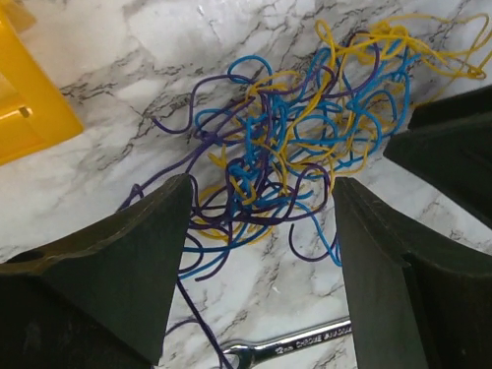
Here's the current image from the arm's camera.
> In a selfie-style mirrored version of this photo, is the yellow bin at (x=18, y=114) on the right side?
yes
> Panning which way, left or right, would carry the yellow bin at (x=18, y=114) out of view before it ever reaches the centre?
right
